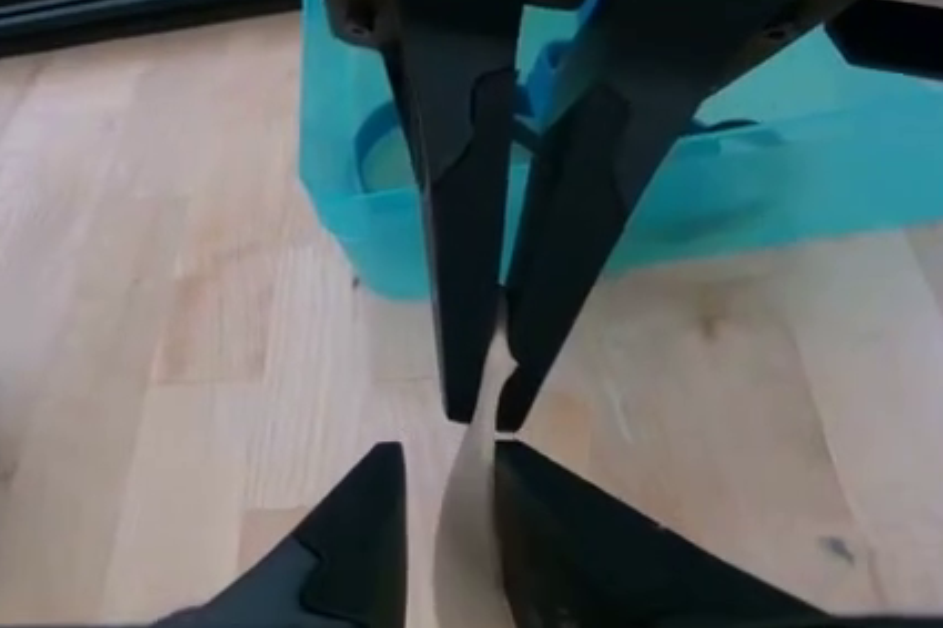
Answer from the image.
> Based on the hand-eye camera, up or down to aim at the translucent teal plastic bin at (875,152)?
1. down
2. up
2
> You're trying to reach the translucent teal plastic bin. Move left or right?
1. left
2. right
2
